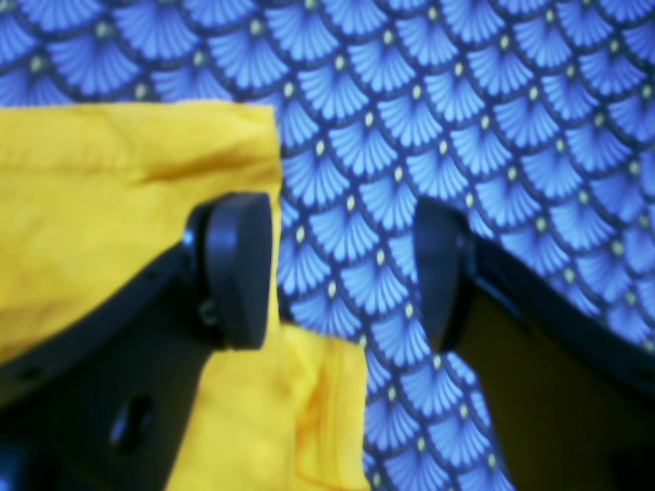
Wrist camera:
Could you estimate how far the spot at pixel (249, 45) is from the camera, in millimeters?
I'd estimate 165 mm.
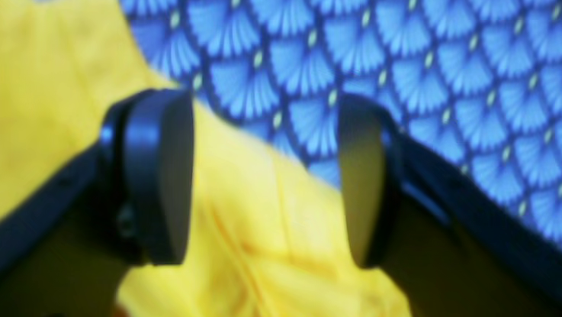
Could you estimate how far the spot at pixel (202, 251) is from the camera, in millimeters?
I'd estimate 157 mm.
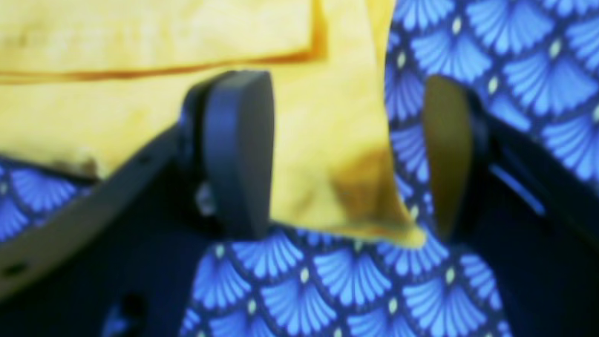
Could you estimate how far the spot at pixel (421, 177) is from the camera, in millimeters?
I'd estimate 169 mm.
